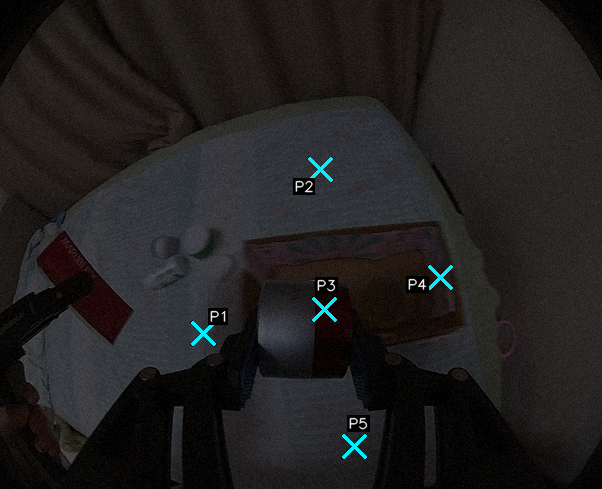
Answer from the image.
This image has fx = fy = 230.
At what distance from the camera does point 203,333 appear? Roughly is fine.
409 mm.
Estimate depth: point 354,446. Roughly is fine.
279 mm.
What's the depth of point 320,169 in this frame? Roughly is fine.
500 mm.
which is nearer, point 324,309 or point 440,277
Point 324,309.
